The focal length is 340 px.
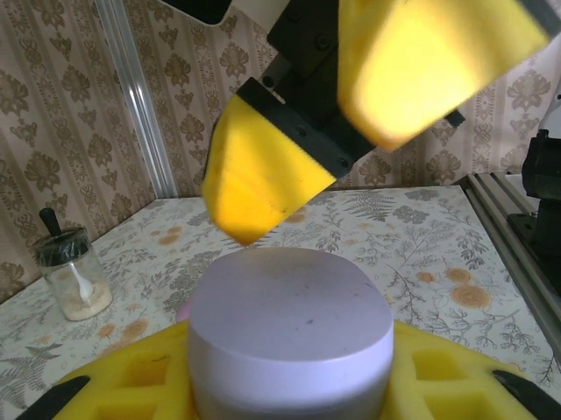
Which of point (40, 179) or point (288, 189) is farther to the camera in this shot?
point (40, 179)

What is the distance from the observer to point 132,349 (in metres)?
0.070

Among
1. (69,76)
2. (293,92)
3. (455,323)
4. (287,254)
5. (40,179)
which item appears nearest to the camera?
(287,254)

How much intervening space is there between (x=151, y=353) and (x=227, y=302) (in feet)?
0.071

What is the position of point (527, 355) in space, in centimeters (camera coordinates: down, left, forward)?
(13.0, -21.7, 30.1)

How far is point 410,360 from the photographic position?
64 millimetres

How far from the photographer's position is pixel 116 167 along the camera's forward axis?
2.527 feet

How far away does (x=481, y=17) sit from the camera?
6.2 centimetres

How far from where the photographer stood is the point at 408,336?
73 millimetres

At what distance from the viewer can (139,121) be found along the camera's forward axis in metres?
0.827

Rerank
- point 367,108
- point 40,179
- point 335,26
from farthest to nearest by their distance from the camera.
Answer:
point 40,179 > point 335,26 > point 367,108

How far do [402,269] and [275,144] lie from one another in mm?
359

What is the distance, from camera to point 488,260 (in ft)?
1.425

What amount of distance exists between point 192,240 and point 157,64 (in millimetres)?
443

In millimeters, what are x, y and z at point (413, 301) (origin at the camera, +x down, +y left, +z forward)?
(104, -148, 387)

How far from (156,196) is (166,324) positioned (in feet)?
1.804

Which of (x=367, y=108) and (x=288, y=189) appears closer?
(x=367, y=108)

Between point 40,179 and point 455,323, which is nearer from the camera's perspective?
point 455,323

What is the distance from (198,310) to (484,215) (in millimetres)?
593

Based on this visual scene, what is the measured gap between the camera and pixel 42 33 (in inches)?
24.02

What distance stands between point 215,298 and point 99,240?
717 millimetres

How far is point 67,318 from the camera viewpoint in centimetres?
45.0

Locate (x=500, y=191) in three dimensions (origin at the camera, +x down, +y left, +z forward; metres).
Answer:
(-0.035, -0.393, 0.612)
